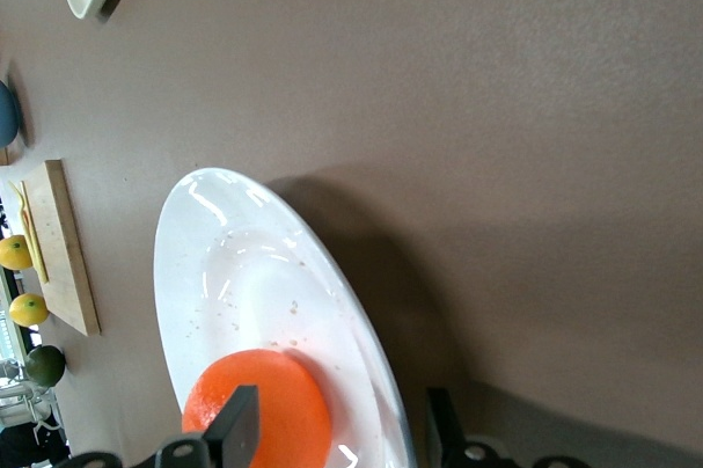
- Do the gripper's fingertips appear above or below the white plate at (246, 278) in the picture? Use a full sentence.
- The gripper's fingertips appear below the white plate at (246, 278) in the picture.
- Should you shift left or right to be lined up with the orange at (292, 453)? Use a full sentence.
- Relative to the gripper, the orange at (292, 453) is on the left.
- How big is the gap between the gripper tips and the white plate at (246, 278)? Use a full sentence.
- The gap between the jaw tips and the white plate at (246, 278) is about 11.7 cm.
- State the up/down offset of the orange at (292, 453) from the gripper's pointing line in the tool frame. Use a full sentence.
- For the arm to point straight at the orange at (292, 453), its up/down shift in the gripper's own frame is 3.5 cm down.
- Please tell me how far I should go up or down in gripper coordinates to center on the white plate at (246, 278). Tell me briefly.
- Shift 3.1 cm up.
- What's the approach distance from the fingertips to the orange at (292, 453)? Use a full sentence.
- Along where the gripper points, the separation between its tips and the orange at (292, 453) is 2.9 cm.
